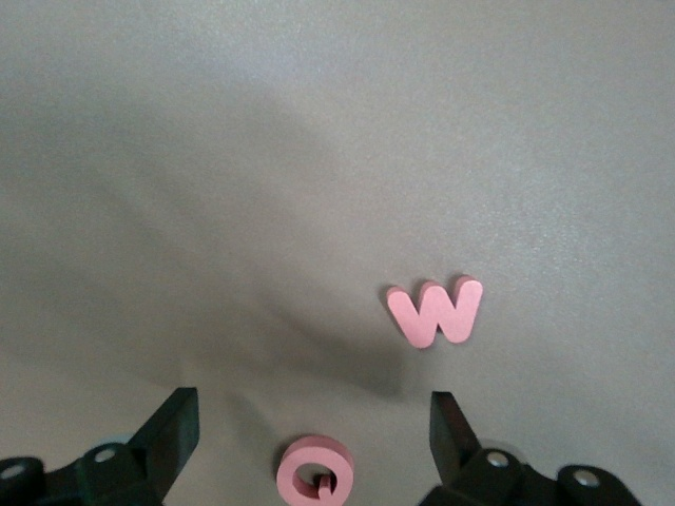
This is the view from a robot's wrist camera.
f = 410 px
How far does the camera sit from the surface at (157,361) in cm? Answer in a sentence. The surface at (157,361) appears at a camera distance of 17 cm.
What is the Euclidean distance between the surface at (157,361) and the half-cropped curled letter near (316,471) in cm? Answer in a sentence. A straight line from the surface at (157,361) to the half-cropped curled letter near (316,471) would be 8 cm long.
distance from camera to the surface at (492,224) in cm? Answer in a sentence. From the look of it, the surface at (492,224) is 15 cm from the camera.
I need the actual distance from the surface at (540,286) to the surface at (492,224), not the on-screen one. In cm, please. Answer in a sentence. The surface at (540,286) and the surface at (492,224) are 3 cm apart.
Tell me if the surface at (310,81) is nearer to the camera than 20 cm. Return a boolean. True
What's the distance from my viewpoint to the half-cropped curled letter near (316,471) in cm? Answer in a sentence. From the lens, the half-cropped curled letter near (316,471) is about 17 cm away.
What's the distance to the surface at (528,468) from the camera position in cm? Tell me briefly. The surface at (528,468) is at a depth of 11 cm.
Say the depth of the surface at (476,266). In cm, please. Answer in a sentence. Seen from the camera, the surface at (476,266) lies at a depth of 16 cm.
